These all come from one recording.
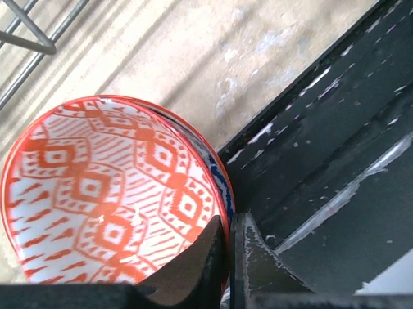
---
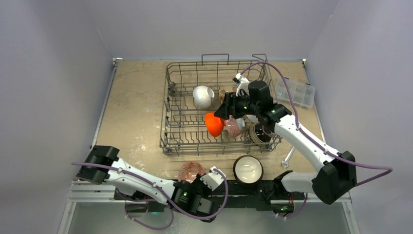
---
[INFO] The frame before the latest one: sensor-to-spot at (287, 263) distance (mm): 208
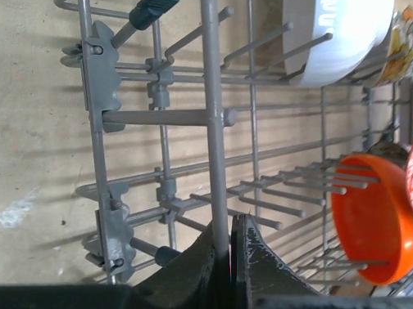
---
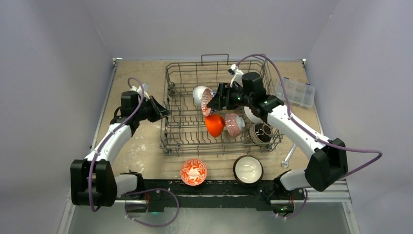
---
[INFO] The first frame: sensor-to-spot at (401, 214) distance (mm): 187
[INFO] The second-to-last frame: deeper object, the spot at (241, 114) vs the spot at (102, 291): spot at (241, 114)
